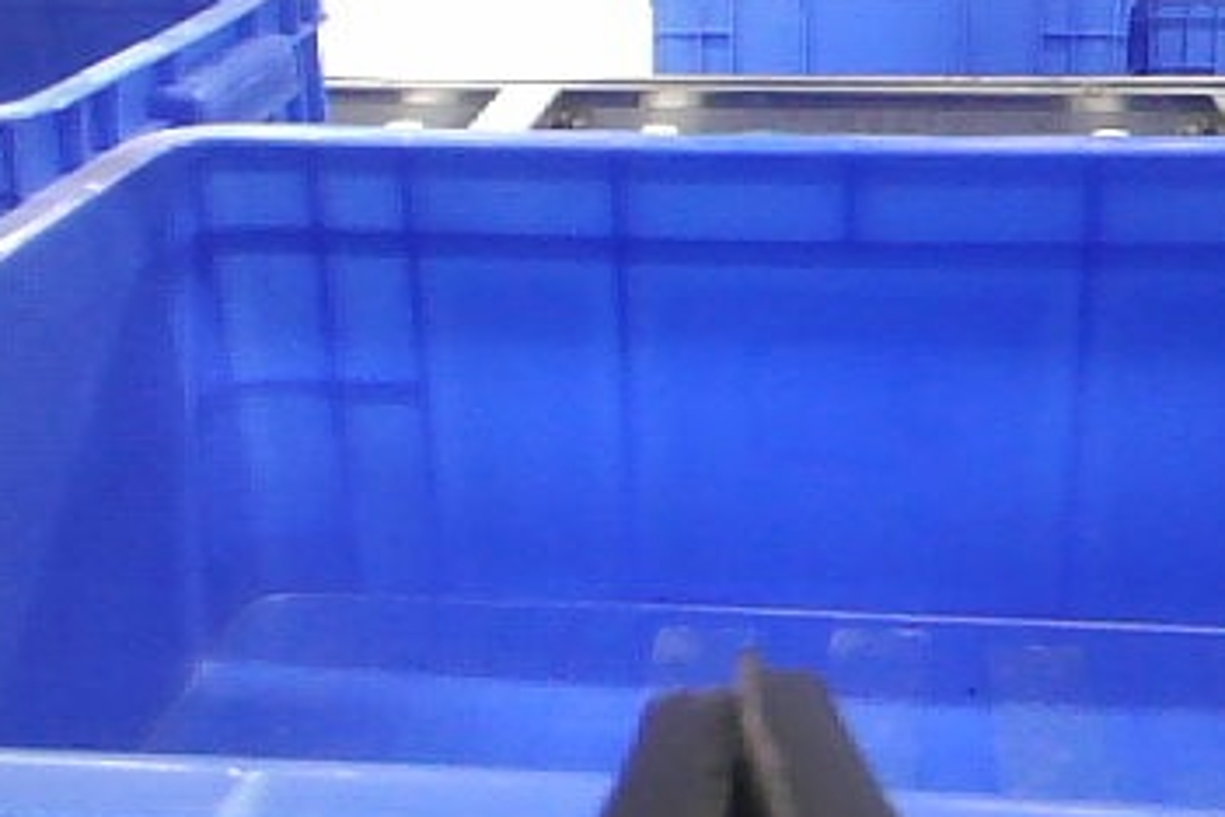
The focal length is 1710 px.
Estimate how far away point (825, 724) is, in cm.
10.3
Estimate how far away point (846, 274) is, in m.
0.51
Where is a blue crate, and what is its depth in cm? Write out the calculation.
Position in the image: (1013, 5)
Edges: (654, 8), (1125, 8)
Apparent size = 1125 − 654 = 471 px
True size ≈ 41.7 cm
Distance from the camera = focal length × true size / apparent size = 1710 × 41.7 / 471 = 151.4 cm
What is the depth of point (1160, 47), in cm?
181.9
